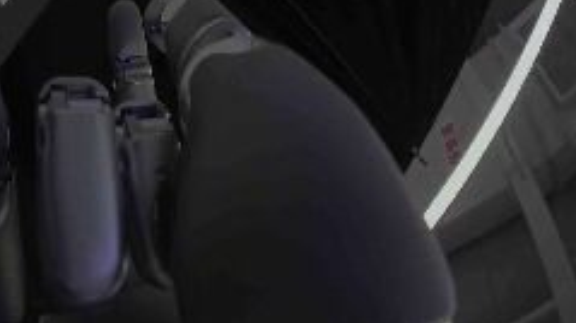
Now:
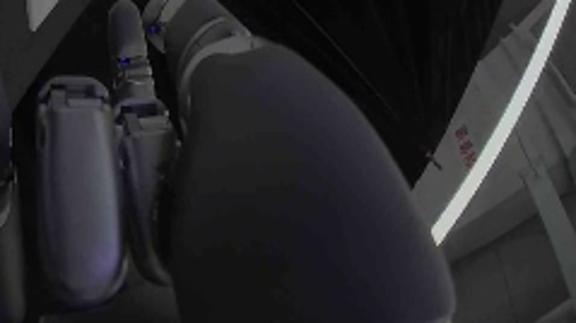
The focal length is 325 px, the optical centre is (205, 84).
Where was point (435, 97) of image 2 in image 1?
[421, 93]
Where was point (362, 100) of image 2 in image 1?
[348, 92]
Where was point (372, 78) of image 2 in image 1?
[358, 71]
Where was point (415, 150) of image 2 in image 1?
[402, 146]
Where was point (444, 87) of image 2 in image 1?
[431, 84]
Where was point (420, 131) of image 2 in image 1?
[405, 126]
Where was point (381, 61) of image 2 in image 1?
[368, 54]
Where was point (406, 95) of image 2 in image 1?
[392, 89]
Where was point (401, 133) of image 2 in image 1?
[386, 128]
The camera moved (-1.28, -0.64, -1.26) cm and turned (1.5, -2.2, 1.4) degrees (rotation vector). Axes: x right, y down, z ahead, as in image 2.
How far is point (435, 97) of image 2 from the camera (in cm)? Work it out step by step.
Match in image 1: (421, 93)
Lens distortion: too large to triangulate
Depth by eye ≈ 106.6 cm
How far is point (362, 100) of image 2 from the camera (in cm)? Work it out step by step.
Match in image 1: (348, 92)
Lens distortion: too large to triangulate
Depth by eye ≈ 99.6 cm
